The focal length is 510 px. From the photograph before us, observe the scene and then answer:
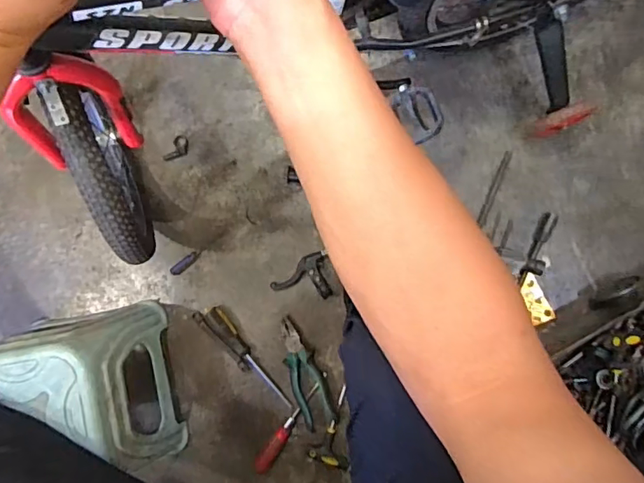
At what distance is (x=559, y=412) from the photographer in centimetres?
26.0

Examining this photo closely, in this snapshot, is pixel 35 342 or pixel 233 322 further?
pixel 233 322

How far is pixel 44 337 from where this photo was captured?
74.1 cm

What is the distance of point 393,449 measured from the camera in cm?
38.7

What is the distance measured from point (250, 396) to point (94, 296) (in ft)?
1.15

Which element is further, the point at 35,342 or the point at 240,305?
the point at 240,305

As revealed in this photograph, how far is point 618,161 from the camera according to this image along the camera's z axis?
85.7cm

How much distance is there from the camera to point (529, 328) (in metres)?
0.29

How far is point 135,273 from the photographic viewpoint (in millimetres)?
915

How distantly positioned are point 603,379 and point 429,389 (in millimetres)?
590

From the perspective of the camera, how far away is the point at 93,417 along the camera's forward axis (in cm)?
70.2

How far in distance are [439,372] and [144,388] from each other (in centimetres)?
77.3

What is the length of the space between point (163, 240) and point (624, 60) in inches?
33.39

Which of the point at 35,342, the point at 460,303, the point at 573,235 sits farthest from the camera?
the point at 573,235

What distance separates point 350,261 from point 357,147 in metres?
0.07

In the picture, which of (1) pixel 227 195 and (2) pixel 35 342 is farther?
(1) pixel 227 195

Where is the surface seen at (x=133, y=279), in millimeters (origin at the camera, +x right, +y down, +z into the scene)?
(-347, 70, 915)

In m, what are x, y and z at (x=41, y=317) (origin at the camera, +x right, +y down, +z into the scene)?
(-0.540, 0.145, 0.947)

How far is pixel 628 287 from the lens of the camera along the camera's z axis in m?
0.80

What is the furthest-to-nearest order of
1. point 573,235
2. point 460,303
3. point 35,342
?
point 573,235 > point 35,342 > point 460,303

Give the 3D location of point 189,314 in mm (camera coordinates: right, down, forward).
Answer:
(-242, 134, 918)

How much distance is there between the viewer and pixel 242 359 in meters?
0.89

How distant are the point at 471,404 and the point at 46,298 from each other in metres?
0.90
